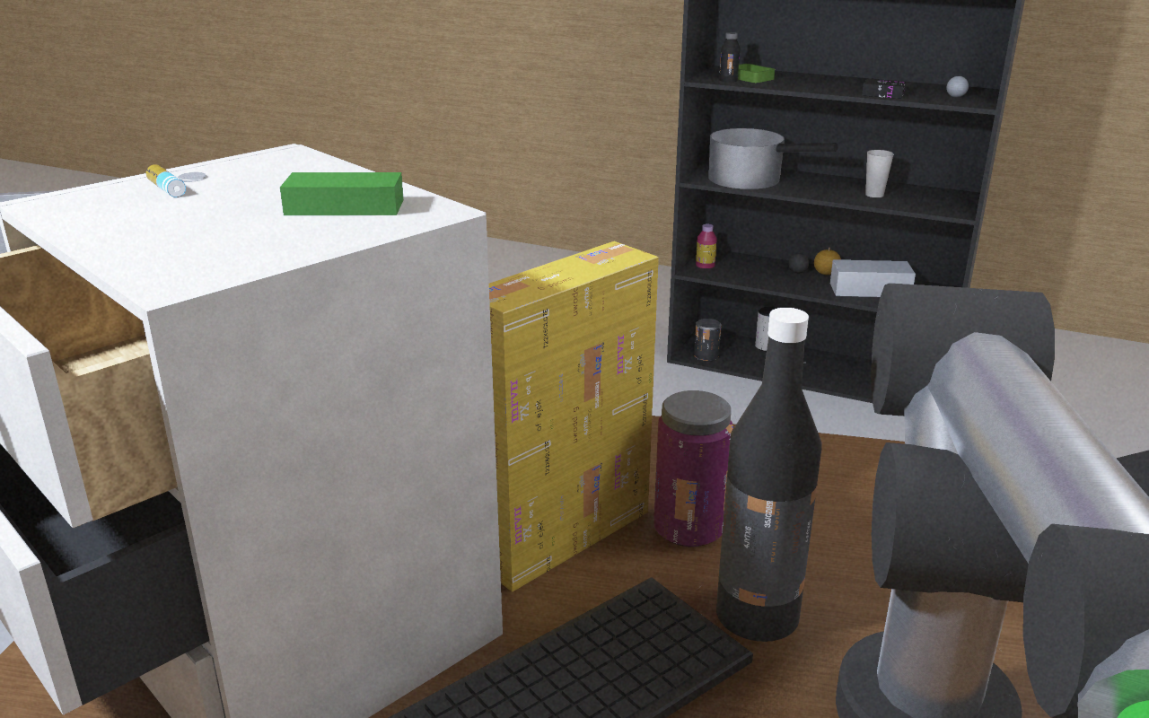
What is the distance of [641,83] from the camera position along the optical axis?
3.46m

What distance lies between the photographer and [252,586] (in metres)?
0.69

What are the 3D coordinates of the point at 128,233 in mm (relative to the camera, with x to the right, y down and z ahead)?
(-306, -86, 696)

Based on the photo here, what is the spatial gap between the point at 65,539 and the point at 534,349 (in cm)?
40.4

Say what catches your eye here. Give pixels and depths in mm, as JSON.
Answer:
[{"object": "box", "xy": [572, 404], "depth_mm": 928}, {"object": "coin", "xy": [192, 177], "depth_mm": 808}]

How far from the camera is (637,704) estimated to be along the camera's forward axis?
81.2 cm

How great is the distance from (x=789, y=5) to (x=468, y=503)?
224.6cm

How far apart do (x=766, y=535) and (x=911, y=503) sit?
17.9cm

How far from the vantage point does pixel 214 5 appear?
160.38 inches

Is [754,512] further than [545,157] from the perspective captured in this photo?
No

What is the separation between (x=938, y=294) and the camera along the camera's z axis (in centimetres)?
77.4

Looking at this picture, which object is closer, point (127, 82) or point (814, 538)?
point (814, 538)

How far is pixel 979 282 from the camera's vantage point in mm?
3269

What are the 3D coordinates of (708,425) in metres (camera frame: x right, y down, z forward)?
(0.127, 0.063, 0.956)

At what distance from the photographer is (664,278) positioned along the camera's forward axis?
11.816 feet

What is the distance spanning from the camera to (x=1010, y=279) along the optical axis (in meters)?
3.23

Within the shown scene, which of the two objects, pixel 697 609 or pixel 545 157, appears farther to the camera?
pixel 545 157

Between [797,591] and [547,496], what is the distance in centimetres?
24.1
